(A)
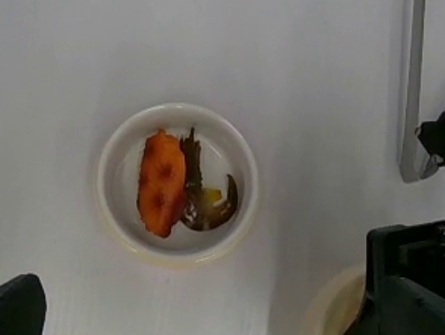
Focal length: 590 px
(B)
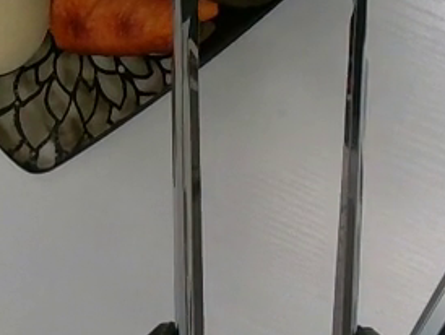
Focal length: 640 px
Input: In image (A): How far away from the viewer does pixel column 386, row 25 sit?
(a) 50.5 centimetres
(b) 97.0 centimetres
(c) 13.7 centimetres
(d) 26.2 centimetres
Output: a
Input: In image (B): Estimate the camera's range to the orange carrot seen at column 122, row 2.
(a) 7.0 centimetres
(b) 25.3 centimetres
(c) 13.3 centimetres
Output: b
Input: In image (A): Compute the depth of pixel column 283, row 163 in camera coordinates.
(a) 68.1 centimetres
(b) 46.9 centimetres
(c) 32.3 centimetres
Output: b
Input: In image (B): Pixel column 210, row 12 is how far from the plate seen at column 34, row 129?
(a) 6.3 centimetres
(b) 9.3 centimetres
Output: b
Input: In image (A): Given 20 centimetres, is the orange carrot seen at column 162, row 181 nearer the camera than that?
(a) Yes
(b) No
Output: b
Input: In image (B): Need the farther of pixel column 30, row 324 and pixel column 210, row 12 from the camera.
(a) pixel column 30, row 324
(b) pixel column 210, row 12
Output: a
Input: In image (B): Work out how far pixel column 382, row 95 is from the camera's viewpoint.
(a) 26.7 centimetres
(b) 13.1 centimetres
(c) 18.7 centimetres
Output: a
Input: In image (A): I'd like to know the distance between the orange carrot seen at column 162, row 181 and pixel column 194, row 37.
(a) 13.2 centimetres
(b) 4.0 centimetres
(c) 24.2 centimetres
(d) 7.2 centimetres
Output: a
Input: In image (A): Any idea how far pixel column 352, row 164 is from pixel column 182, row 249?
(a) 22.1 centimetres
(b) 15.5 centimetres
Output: b
